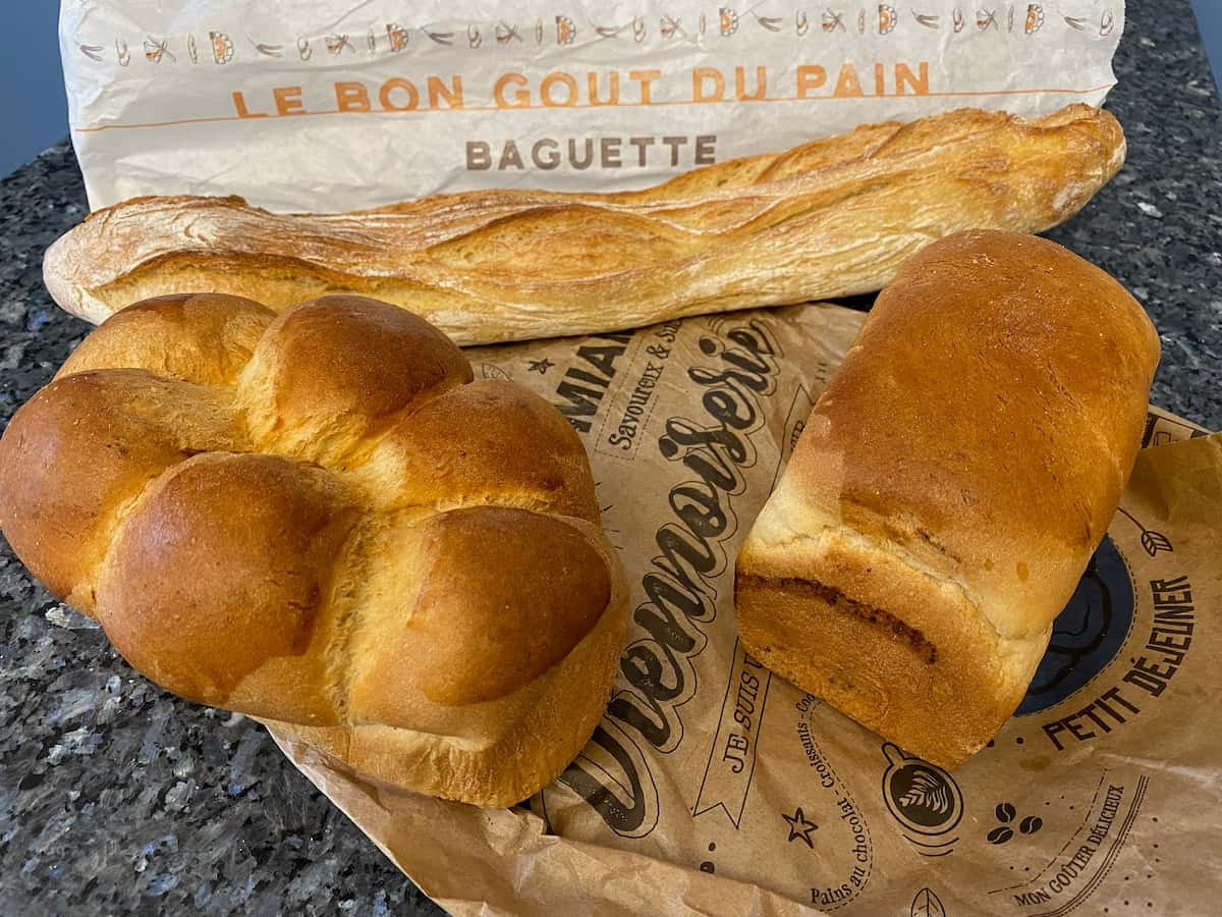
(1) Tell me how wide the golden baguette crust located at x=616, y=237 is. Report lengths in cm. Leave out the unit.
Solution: 6.2
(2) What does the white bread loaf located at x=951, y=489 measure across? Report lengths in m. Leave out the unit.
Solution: 0.103
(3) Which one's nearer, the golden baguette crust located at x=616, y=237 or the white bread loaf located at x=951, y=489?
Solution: white bread loaf
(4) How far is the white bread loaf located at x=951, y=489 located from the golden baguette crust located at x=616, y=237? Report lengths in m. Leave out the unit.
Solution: 0.247
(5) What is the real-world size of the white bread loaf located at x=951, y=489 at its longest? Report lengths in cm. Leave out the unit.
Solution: 17.0
